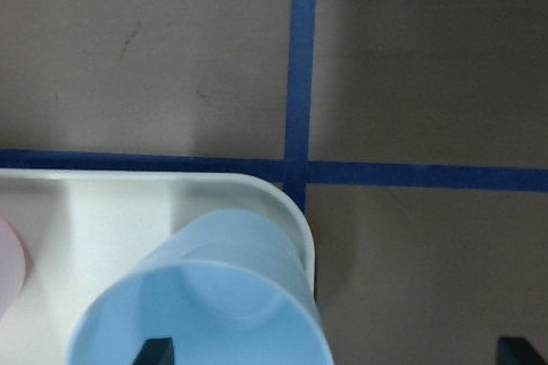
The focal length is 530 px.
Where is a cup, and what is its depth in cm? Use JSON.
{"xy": [224, 290], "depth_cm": 23.2}
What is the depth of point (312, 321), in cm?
14.8
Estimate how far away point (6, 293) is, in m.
0.208
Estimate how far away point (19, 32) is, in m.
0.211
